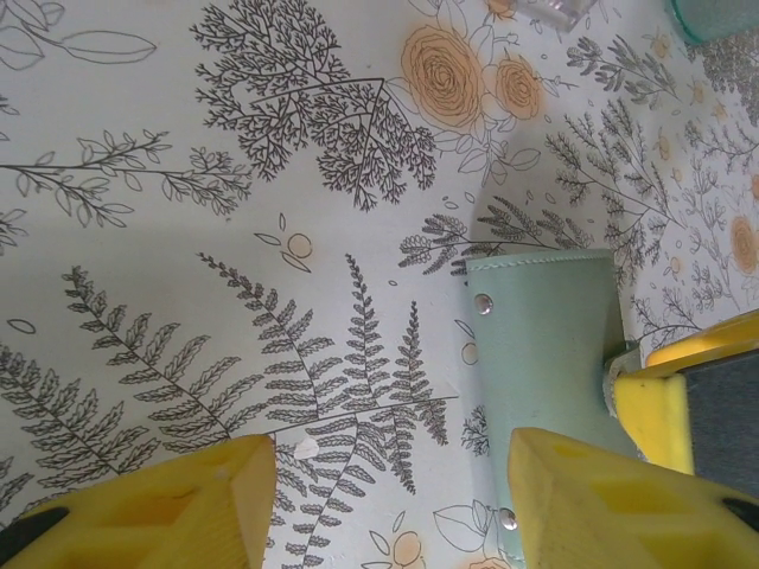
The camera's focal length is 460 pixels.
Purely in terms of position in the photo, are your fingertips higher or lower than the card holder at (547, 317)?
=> Lower.
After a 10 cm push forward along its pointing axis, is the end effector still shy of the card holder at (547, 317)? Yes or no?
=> No.
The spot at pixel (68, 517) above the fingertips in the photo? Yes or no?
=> No.
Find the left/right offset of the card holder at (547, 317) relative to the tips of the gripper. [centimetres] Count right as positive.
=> 5.4
